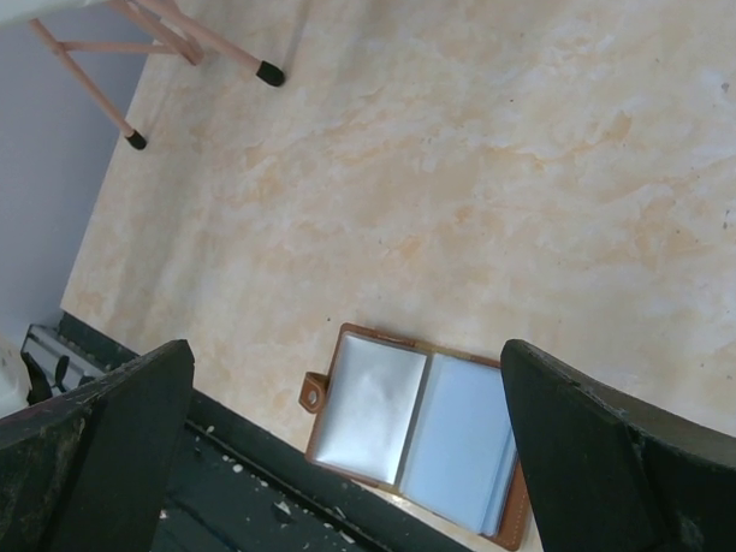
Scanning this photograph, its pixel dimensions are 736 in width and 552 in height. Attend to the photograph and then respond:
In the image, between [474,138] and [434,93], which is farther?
[434,93]

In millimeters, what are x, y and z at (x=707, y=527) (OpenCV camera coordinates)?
(41, 31, 63)

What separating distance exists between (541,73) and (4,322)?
0.76 metres

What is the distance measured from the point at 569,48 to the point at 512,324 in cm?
19.6

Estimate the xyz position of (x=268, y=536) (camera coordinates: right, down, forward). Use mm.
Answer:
(-78, 205, 404)

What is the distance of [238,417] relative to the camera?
469 millimetres

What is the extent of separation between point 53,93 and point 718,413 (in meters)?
0.82

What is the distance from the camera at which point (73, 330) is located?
68.7 centimetres

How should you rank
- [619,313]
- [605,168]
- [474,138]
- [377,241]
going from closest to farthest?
[619,313] < [605,168] < [474,138] < [377,241]

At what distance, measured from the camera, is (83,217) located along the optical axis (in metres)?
0.77

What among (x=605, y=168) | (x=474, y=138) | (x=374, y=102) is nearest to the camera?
(x=605, y=168)

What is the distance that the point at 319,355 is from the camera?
424mm

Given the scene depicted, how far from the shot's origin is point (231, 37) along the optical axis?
2.057 feet

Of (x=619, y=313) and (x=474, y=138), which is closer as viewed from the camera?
(x=619, y=313)

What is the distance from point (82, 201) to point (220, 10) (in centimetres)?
34.8

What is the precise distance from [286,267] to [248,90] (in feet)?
0.77

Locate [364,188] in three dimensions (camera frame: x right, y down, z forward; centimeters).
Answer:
(-0.3, -7.4, 43.9)

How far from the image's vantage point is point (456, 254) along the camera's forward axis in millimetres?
372

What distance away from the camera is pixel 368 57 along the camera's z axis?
1.564 ft

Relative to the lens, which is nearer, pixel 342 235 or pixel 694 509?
pixel 694 509

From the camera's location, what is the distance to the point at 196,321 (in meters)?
0.53

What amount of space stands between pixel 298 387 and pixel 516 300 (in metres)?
0.19

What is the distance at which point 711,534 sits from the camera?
2.46 inches
